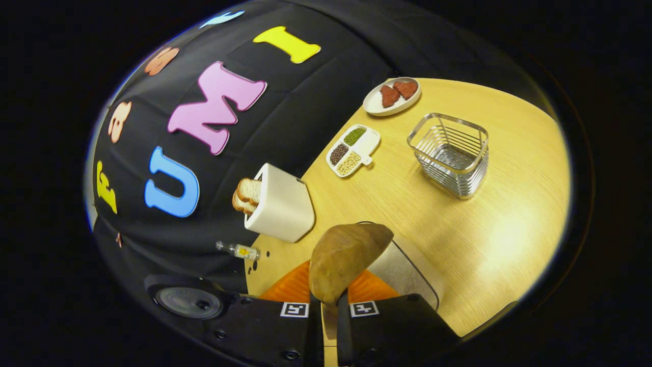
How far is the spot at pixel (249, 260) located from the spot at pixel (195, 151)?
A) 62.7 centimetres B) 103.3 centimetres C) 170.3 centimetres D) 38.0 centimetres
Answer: A
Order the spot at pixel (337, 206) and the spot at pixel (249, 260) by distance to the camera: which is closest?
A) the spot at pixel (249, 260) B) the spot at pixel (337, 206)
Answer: B
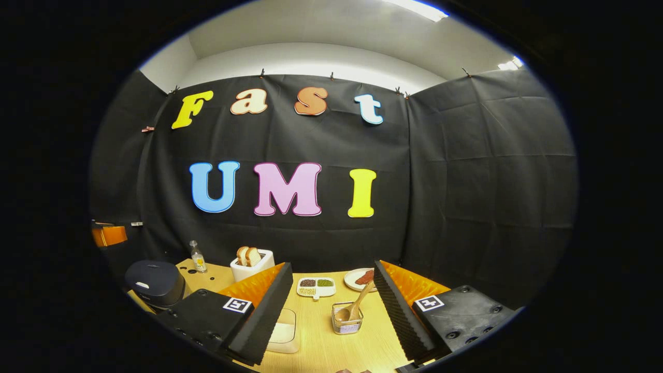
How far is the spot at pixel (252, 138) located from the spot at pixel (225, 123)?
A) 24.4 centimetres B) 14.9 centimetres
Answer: A
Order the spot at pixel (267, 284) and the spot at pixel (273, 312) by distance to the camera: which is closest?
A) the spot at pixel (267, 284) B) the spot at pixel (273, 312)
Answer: B
